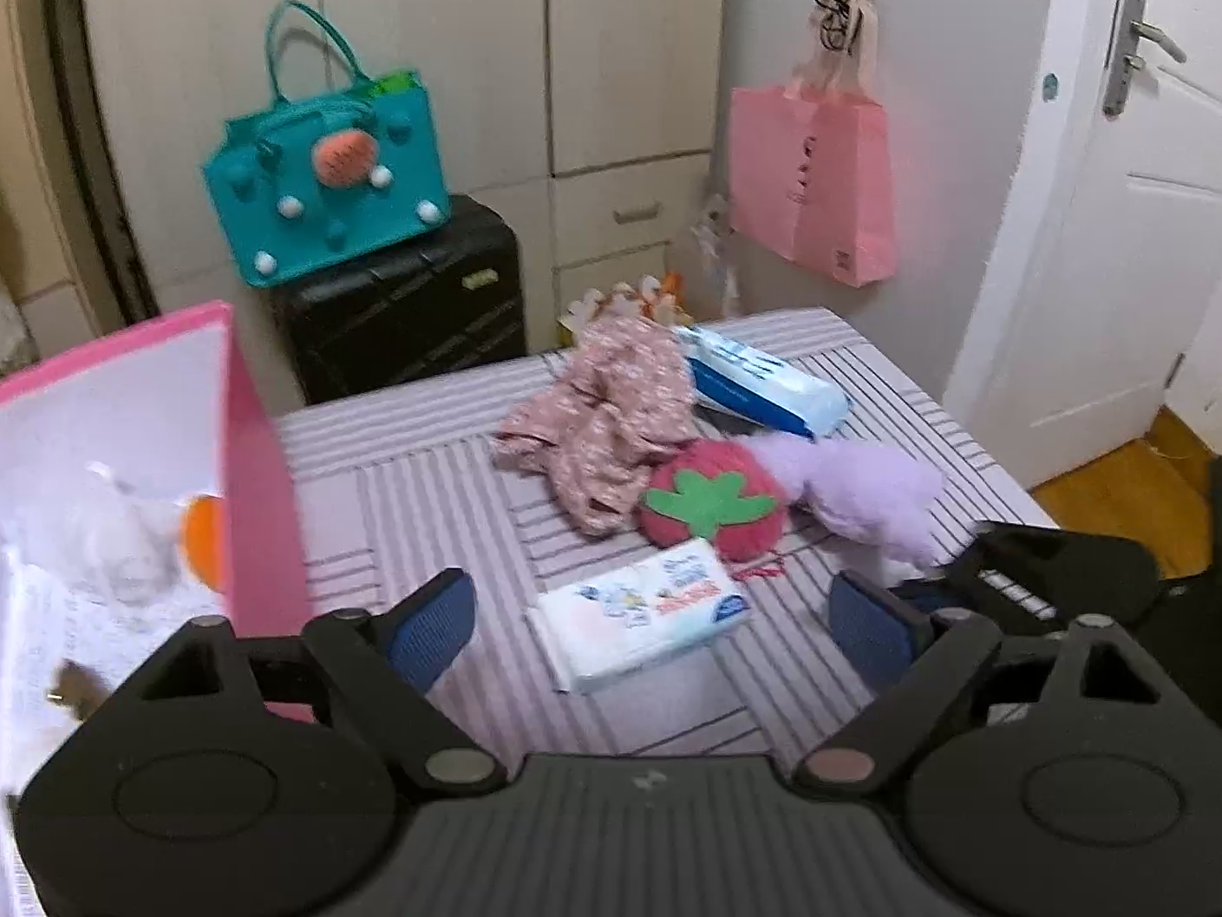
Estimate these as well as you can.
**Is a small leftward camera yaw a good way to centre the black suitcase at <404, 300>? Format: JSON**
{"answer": "yes"}

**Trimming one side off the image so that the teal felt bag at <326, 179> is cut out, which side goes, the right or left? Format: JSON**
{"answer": "left"}

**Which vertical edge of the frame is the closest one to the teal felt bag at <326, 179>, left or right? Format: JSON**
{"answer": "left"}

